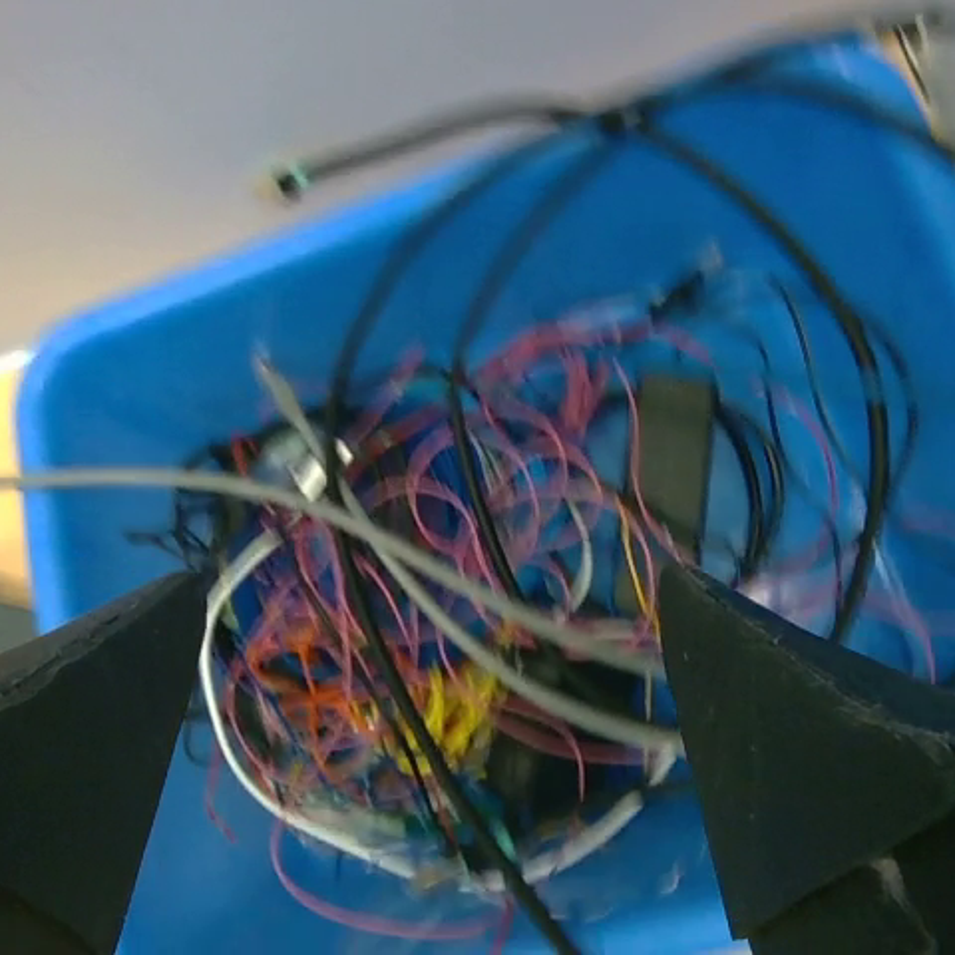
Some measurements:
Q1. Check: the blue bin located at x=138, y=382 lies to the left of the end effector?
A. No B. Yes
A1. B

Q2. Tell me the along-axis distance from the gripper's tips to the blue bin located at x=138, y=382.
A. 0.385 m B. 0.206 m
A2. B

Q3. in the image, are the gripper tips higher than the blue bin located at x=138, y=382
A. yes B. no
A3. B

